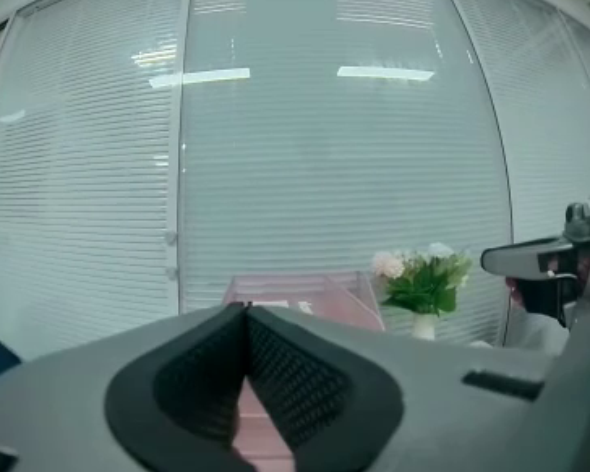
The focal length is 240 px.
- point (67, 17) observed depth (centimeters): 52.5
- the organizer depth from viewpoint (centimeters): 62.7
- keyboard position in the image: Not in view.
